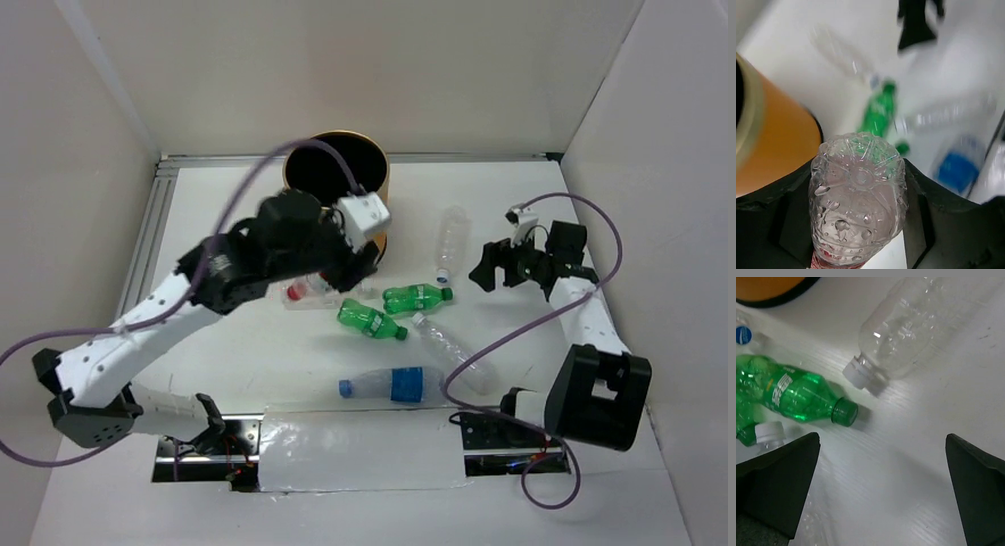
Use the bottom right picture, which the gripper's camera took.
The camera depth at the white cap at (740, 334) is 28 cm.
Seen from the wrist camera, the white cap at (740, 334) is offset from the fingertips by 19 cm to the left.
